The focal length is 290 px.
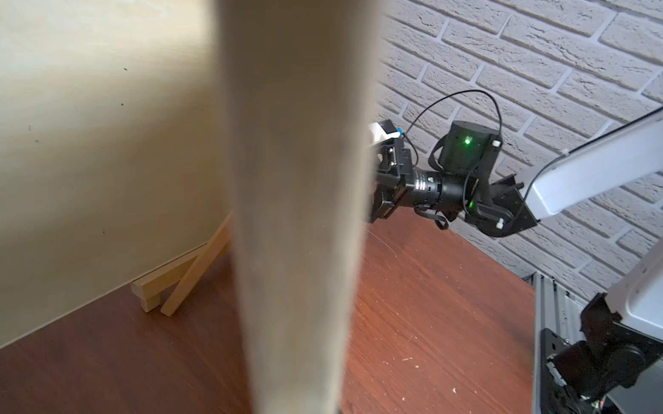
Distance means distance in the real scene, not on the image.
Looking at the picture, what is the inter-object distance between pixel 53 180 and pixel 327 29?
0.284 metres

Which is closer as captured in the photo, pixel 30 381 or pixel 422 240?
pixel 30 381

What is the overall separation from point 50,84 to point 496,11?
2.509 ft

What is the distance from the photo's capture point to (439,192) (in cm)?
46.1

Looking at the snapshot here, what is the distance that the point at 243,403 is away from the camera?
283 millimetres

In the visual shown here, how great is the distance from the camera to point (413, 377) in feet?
1.270

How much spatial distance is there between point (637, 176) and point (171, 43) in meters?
0.523

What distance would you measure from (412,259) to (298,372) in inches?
21.42

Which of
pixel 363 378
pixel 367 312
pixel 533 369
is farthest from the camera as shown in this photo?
pixel 533 369

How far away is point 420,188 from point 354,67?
0.431 m

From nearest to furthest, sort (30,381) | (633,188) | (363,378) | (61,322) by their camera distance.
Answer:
(30,381) → (61,322) → (363,378) → (633,188)

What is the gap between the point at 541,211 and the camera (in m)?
0.421

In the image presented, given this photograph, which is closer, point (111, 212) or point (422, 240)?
point (111, 212)

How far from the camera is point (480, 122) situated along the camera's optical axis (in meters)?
0.710

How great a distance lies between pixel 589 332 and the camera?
0.448 m

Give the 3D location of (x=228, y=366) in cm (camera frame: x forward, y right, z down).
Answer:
(30.3, -11.6, 16.7)

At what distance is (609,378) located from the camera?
0.436m

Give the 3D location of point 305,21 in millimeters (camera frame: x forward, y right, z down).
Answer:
(39, -4, -23)

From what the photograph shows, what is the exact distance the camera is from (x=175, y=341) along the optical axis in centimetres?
29.8

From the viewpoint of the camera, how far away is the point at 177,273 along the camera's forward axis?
31.1 cm

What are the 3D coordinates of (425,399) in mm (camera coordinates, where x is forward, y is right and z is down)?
(373, 118, 231)

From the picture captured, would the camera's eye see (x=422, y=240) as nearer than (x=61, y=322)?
No

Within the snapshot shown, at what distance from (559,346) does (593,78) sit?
1.522 feet
